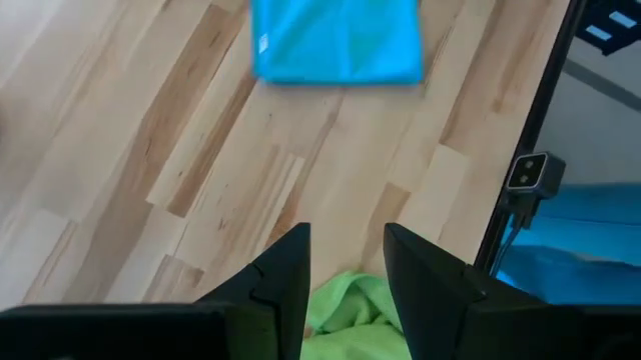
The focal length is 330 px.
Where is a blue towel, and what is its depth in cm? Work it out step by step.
Pixel: (328, 41)
Edges: (253, 42), (421, 42)
Size in pixels = 421 - 253 = 168 px
Actual size: about 19.8 cm
Distance from the camera = focal length * actual size / size in pixels = 330 * 19.8 / 168 = 38.9 cm
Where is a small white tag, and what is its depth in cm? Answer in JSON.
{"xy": [263, 43], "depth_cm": 36.4}
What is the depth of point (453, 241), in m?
0.374
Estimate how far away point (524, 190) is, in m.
0.353
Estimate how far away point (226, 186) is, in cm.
34.7
